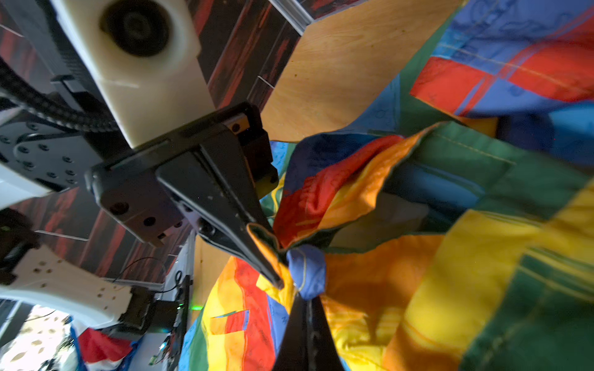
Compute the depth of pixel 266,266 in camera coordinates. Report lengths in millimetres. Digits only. 95
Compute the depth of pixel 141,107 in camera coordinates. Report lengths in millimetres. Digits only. 98
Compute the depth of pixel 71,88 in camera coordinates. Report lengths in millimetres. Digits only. 141
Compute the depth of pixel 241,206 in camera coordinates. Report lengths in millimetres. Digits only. 99
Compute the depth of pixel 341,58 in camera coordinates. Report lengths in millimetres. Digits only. 354
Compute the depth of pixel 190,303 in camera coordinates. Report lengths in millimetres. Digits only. 514
